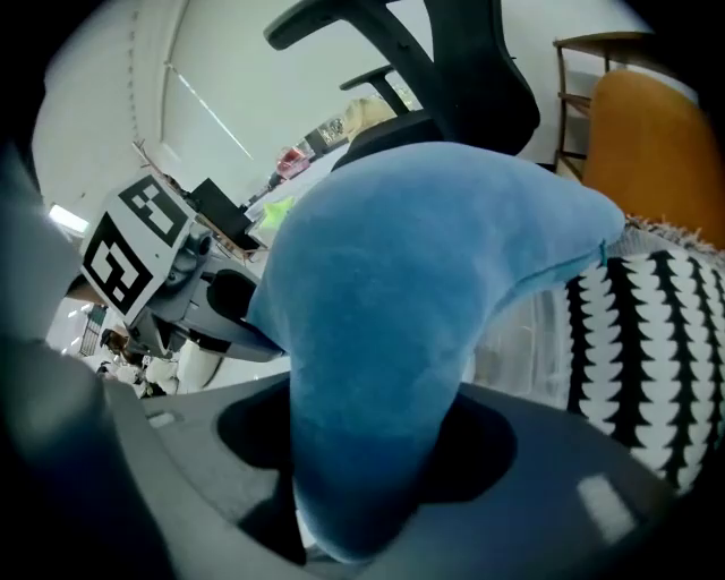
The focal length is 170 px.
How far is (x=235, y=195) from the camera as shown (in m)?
1.550

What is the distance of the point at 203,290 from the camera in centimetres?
11.4

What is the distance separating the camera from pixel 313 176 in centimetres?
117.3

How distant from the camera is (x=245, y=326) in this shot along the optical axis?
132mm

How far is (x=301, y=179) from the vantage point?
120.8cm

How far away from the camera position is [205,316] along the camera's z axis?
10.6cm
